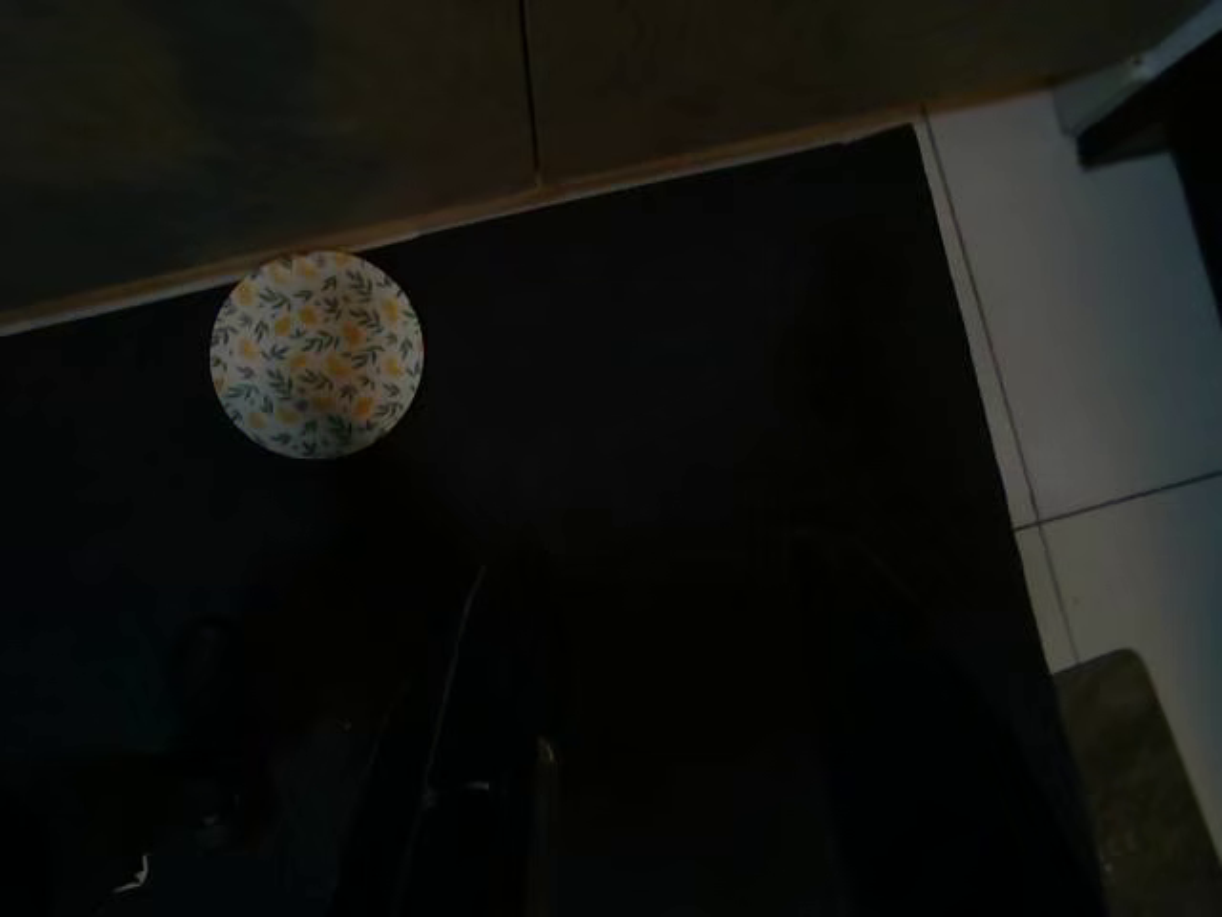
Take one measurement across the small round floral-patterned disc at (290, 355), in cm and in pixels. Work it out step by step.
Physical size ≈ 19.0 cm
Edges: (210, 355), (422, 355)
Apparent size = 422 - 210 = 212 px
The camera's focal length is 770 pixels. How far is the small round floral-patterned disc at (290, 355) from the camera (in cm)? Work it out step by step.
Depth = focal length · physical size / apparent size = 770 · 19.0 / 212 = 69.0 cm
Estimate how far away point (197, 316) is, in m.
0.700
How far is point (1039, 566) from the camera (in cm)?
72.4
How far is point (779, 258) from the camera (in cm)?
72.4
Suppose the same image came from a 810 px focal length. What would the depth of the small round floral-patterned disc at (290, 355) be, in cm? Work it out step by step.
Depth = focal length · physical size / apparent size = 810 · 19.0 / 212 = 72.6 cm
